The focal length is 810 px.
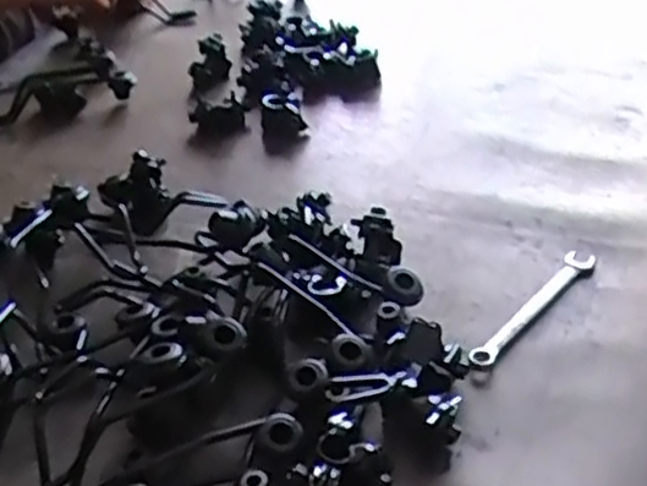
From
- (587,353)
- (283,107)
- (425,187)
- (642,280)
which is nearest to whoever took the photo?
(587,353)

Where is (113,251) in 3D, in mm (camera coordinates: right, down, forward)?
(-189, 8, 728)

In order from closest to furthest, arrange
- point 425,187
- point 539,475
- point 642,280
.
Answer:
1. point 539,475
2. point 642,280
3. point 425,187

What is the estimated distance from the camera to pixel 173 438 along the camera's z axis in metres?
0.611

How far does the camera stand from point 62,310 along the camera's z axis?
2.226 ft

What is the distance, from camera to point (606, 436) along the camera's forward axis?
1.900 feet

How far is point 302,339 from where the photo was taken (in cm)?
68.2

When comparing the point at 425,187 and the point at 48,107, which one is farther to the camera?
the point at 48,107

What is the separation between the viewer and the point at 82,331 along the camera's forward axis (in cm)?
66.7

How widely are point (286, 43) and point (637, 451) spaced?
2.131ft

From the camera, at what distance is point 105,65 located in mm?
1015

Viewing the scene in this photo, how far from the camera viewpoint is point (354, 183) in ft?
2.706

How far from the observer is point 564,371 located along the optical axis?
2.054 feet

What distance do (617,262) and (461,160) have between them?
20.5 centimetres

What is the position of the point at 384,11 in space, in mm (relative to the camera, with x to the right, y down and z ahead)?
(116, -439, 1523)

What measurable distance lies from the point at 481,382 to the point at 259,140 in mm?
402

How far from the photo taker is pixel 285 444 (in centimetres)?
55.3

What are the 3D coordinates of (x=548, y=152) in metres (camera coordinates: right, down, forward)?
(0.242, -0.097, 0.859)

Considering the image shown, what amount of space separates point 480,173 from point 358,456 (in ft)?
1.267

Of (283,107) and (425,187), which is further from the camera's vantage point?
(283,107)

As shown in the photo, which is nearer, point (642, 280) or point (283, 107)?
point (642, 280)

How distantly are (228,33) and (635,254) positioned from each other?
0.603 meters

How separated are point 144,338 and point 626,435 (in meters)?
0.374
